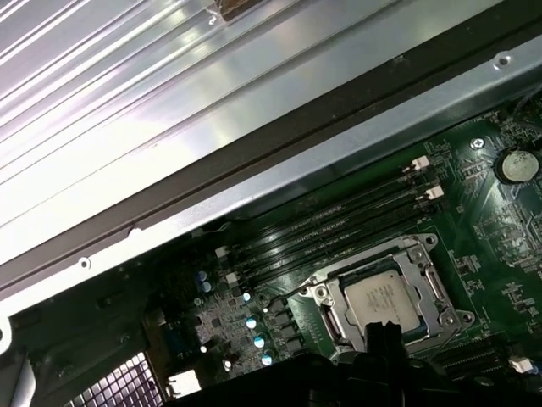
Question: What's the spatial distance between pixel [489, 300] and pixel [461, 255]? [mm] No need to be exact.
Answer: 33 mm

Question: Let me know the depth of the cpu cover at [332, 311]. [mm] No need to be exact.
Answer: 233 mm

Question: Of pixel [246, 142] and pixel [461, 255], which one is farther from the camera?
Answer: pixel [461, 255]

